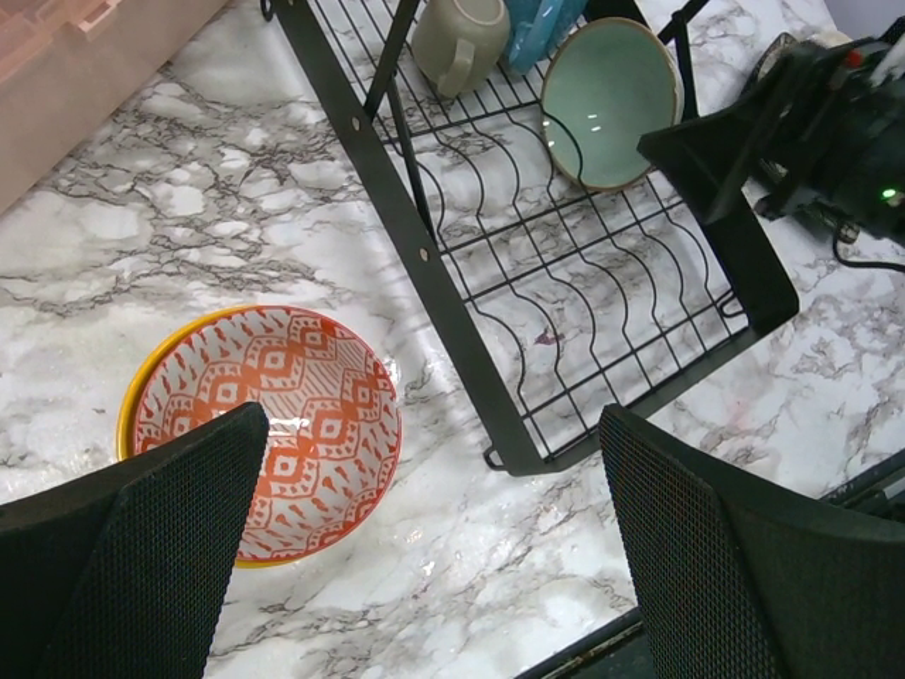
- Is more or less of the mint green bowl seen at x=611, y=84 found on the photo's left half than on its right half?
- Less.
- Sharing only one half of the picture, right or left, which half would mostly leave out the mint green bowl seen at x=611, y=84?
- Left.
